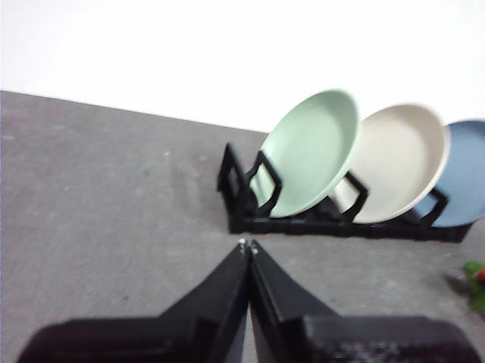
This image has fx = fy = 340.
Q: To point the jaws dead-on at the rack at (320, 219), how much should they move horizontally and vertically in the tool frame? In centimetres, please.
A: Right 10.6 cm, down 15.6 cm
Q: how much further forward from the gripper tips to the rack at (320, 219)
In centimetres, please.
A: 33.7 cm
